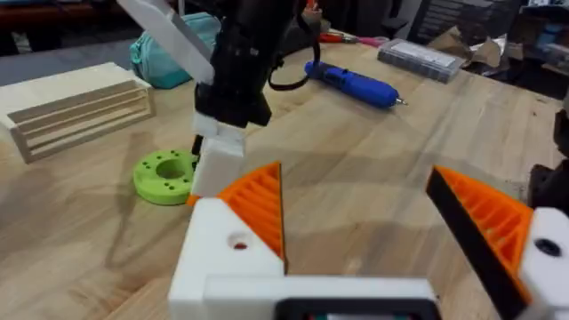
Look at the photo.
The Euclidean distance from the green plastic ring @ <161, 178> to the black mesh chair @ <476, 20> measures 1697 mm.
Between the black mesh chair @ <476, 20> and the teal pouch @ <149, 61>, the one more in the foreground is the teal pouch.
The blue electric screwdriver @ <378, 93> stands 40 mm high.
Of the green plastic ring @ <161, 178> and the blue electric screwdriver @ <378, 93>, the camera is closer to the green plastic ring.
